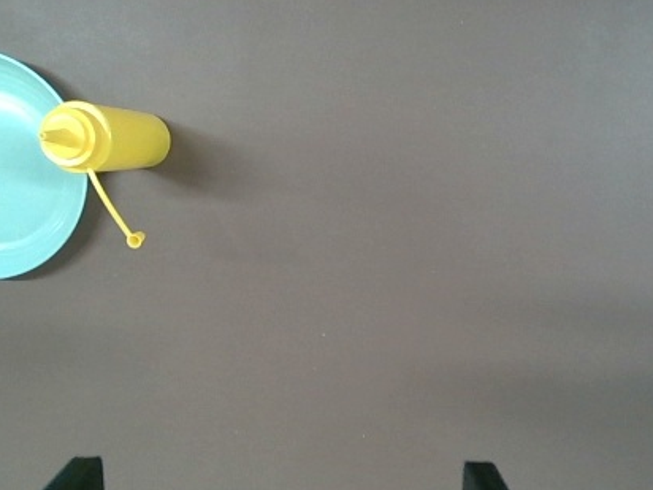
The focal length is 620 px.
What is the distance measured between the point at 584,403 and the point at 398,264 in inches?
8.51

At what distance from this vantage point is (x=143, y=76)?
20.96 inches

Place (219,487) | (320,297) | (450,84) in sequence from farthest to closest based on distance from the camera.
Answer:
1. (219,487)
2. (320,297)
3. (450,84)

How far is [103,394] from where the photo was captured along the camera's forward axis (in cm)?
58.4

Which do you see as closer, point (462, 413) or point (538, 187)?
point (538, 187)

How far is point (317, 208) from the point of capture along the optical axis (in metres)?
0.542

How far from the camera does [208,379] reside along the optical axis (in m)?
0.575

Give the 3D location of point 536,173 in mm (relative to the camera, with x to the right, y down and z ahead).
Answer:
(181, -62, 529)

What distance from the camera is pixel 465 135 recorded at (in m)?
0.526

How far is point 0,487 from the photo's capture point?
60.7 cm

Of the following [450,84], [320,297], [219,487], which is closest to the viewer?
[450,84]

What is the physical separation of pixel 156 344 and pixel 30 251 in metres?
0.139

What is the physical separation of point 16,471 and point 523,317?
513mm

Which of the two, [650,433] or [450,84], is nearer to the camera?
[450,84]

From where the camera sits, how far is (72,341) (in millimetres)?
577

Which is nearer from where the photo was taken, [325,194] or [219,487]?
[325,194]

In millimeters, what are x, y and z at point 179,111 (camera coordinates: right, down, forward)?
(-128, -116, 535)

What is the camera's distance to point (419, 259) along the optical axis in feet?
1.790

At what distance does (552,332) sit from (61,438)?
0.478 metres

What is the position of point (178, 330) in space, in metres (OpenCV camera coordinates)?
(-0.137, 0.079, 0.569)

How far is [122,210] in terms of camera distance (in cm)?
55.3

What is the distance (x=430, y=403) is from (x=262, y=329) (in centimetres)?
17.0

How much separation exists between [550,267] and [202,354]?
1.071 feet
